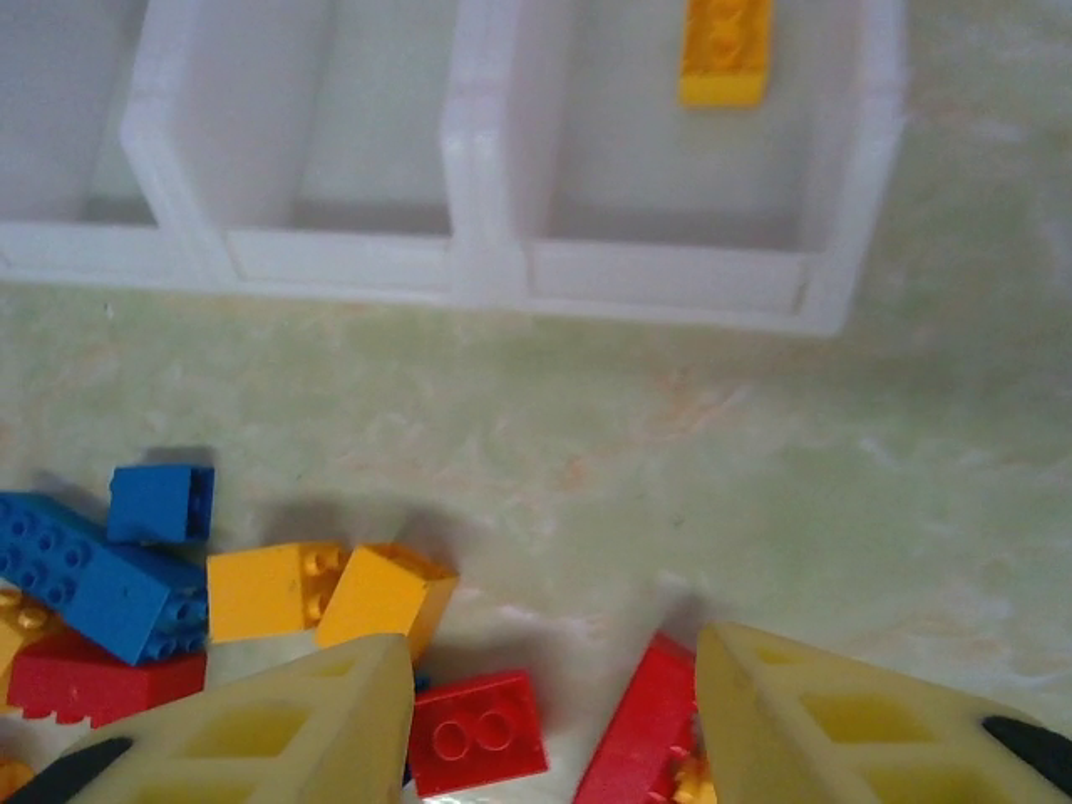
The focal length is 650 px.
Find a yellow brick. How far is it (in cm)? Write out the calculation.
Pixel: (726, 51)
Endpoints: (680, 54), (767, 54)
Size in pixels = 767 - 680 = 87 px
True size ~ 3.1 cm
Depth = focal length * true size / size in pixels = 650 * 3.1 / 87 = 23.2 cm
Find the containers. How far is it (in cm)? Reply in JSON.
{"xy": [486, 268], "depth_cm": 22.8}
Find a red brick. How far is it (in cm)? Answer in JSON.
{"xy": [640, 729], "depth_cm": 20.3}
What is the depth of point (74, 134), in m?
0.317
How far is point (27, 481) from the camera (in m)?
0.306
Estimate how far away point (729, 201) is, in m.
0.257
